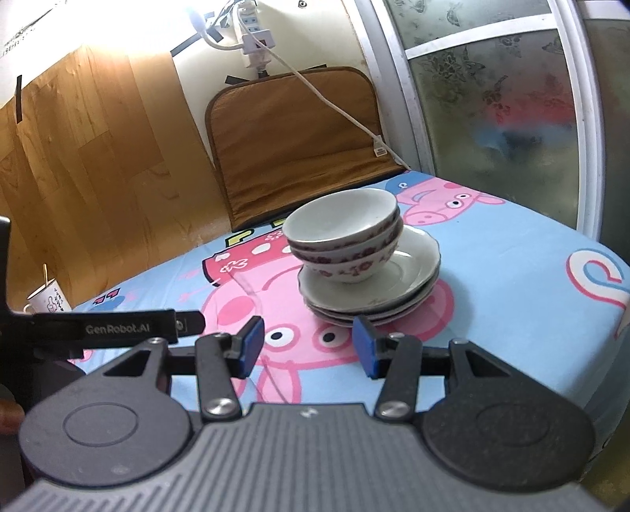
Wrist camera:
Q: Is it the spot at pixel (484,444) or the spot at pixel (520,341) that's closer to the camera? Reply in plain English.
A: the spot at pixel (484,444)
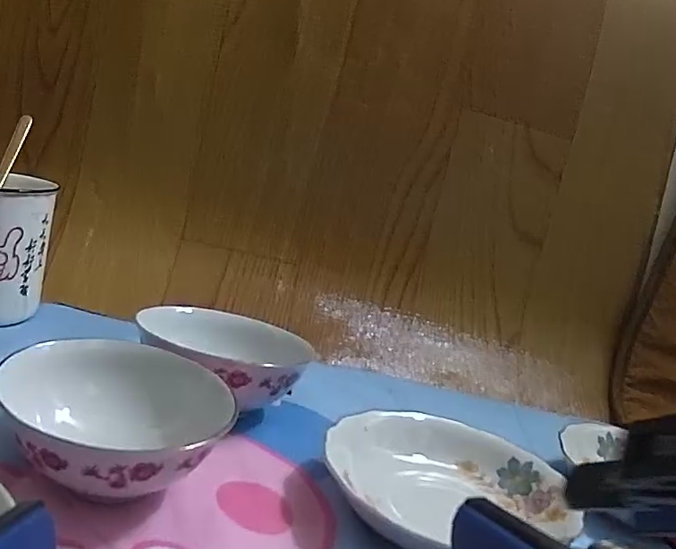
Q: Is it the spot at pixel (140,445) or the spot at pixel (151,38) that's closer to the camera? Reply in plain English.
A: the spot at pixel (140,445)
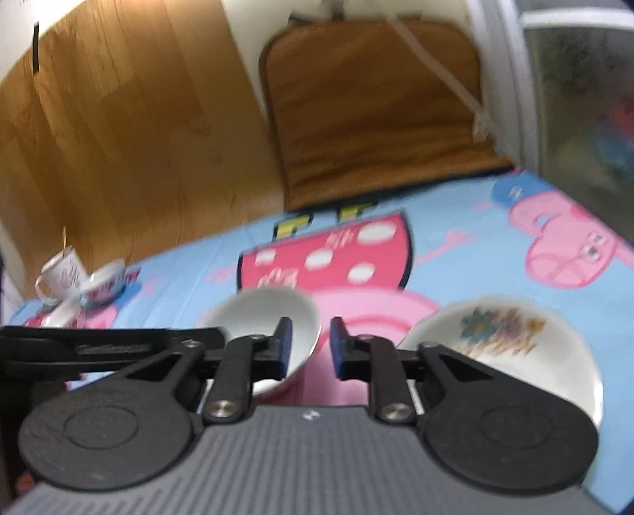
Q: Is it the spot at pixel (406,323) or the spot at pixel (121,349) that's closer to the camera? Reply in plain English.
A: the spot at pixel (121,349)
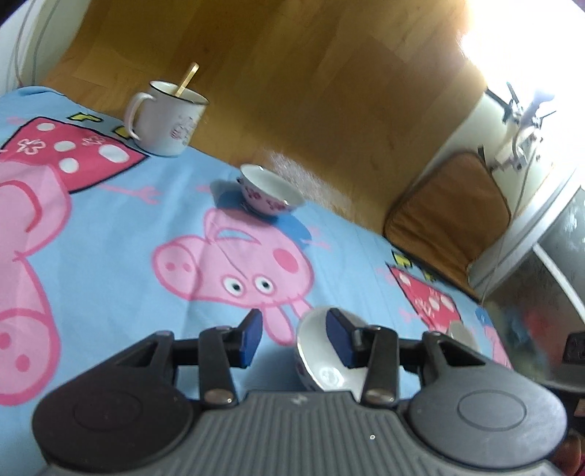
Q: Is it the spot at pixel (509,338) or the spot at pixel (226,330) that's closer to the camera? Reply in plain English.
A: the spot at pixel (226,330)
